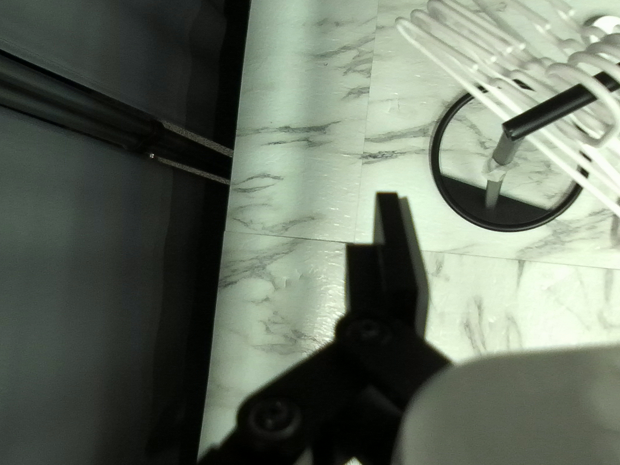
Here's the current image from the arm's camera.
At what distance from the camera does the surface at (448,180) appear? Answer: Roughly 25 in.
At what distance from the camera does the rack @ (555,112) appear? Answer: Roughly 11 in.
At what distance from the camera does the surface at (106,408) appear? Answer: Roughly 27 in.
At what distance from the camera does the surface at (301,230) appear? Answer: Roughly 27 in.
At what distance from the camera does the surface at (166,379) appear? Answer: Roughly 32 in.
